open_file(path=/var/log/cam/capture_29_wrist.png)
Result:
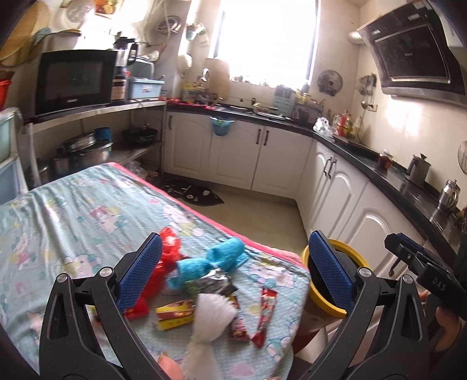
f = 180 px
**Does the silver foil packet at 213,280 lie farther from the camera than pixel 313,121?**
Nope.

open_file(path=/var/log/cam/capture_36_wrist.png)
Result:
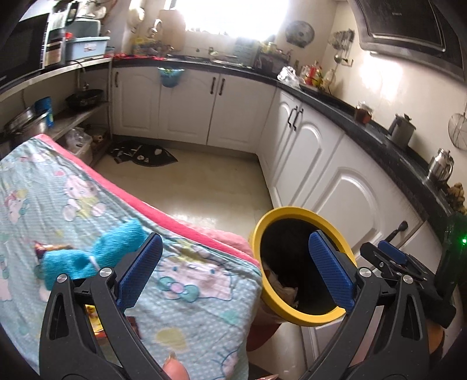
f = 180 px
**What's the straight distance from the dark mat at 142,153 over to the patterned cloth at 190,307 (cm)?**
134.9 cm.

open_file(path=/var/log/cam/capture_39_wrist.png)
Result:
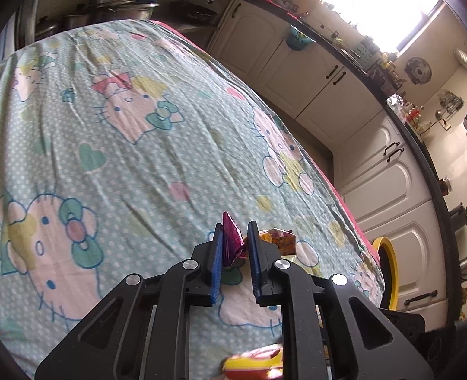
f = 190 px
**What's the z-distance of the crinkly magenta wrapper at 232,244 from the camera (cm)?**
11.2 cm.

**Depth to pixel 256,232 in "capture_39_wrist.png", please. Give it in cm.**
10.9 cm.

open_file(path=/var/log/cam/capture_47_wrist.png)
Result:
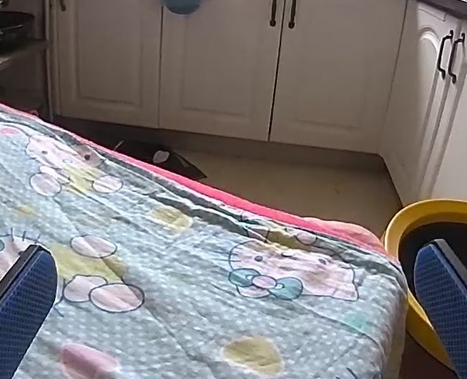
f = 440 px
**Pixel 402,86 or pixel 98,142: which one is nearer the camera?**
Pixel 402,86.

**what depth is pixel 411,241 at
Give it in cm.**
46.2 cm.

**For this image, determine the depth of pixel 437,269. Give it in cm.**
10.0 cm.

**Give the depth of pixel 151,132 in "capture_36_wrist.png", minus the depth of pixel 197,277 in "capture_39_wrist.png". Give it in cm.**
123.0 cm.

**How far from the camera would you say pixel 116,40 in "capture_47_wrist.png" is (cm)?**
146.0 cm.

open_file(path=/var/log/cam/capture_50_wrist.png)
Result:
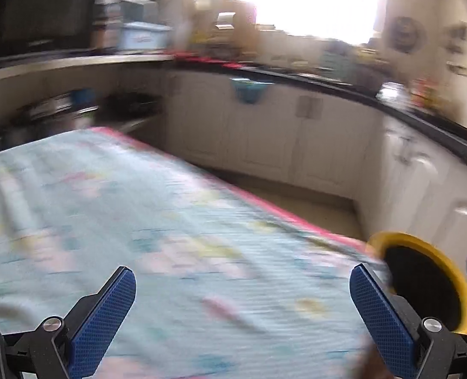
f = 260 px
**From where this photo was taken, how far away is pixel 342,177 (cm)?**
150.7 cm.

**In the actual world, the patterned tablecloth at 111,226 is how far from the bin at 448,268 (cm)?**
64.1 cm.

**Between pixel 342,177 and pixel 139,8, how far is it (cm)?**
160.8 cm.

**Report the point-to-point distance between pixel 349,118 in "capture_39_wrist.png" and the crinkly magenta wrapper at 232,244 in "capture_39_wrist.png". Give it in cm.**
138.8 cm.

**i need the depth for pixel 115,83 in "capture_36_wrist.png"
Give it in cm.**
98.1 cm.

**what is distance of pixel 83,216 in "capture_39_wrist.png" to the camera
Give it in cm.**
9.7 cm.

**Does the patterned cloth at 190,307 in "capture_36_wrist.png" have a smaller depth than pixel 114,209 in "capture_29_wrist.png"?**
Yep.

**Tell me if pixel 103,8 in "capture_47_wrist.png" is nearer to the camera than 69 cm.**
Nope.

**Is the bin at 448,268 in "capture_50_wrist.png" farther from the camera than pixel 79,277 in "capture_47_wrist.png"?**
Yep.

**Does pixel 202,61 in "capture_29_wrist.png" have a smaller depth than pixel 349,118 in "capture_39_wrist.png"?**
Nope.

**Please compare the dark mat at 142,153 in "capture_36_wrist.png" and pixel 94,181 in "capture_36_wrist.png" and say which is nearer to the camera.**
Pixel 94,181 in "capture_36_wrist.png".

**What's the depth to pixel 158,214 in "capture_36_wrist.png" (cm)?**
26.0 cm.

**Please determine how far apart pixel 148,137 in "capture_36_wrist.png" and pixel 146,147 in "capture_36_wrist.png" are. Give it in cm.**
8.1 cm.

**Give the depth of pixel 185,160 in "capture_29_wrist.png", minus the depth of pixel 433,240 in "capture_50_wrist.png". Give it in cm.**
94.7 cm.

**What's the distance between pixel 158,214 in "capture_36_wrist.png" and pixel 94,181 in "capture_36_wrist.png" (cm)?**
15.0 cm.

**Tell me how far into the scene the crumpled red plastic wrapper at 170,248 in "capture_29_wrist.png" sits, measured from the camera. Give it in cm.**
27.0 cm.

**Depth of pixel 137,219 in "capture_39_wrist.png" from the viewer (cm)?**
11.7 cm.

